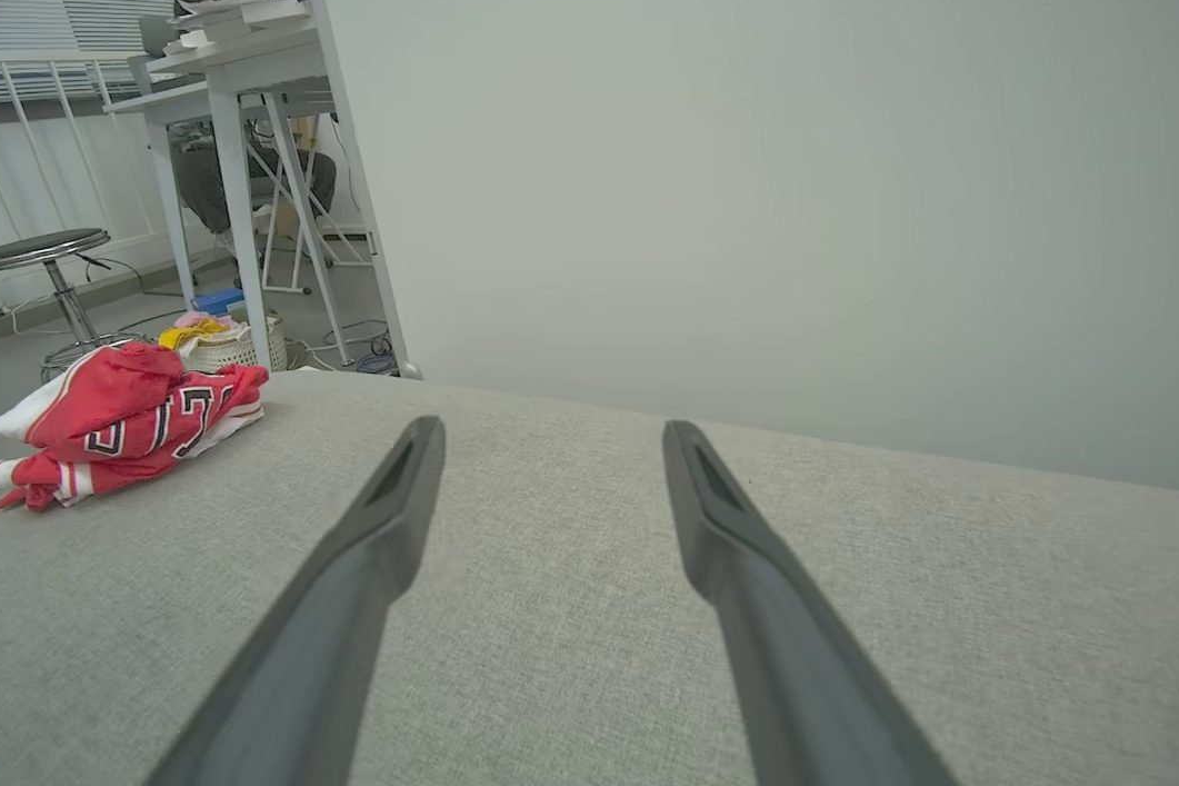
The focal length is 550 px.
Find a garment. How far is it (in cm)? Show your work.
Location: (126, 430)
Endpoints: (99, 348), (142, 480)
Span in pixels = sqrt((142 - 99)^2 + (480 - 348)^2) = 139 px
True span ≈ 10.3 cm
Depth = focal length * true span / span in pixels = 550 * 10.3 / 139 = 40.8 cm
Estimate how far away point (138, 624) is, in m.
0.287
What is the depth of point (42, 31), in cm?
229.6
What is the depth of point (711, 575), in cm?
8.1
